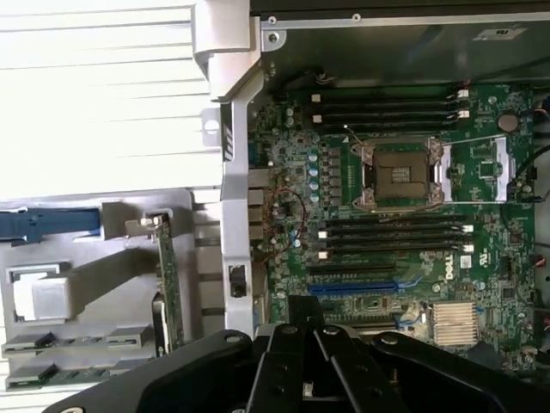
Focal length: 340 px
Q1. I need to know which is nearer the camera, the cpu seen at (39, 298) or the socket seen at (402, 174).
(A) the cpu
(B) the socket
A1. A

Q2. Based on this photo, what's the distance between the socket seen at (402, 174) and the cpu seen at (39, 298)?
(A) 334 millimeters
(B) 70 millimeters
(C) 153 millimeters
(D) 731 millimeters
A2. A

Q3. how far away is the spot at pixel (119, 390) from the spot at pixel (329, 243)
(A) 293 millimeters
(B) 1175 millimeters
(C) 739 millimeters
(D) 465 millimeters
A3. A

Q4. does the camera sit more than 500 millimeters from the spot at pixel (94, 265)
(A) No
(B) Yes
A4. A

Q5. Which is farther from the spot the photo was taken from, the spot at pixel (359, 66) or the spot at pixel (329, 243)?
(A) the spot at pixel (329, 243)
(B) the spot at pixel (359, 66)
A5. A

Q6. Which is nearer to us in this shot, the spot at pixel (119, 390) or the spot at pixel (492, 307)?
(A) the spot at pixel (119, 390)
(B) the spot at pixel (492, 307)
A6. A

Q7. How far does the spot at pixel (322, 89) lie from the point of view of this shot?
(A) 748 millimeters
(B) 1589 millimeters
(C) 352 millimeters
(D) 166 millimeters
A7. C

